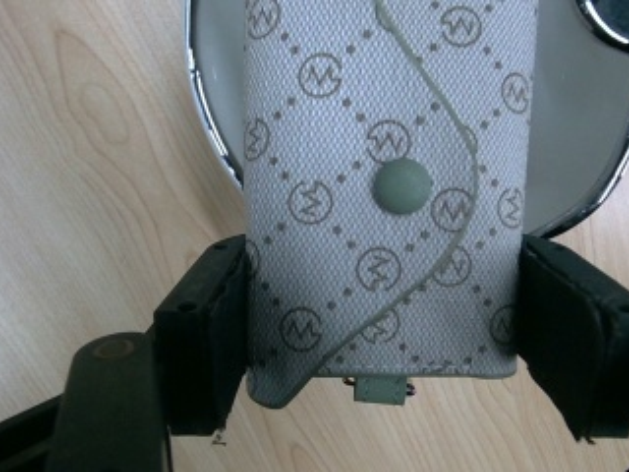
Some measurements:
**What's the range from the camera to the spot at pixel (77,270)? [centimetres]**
18.5 cm

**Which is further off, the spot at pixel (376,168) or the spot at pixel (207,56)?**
The spot at pixel (207,56)

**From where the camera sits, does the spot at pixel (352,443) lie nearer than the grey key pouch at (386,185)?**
No

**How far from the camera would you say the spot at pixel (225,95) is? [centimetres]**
12.3 cm

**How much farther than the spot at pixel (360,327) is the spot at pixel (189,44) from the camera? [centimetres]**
3.1 cm

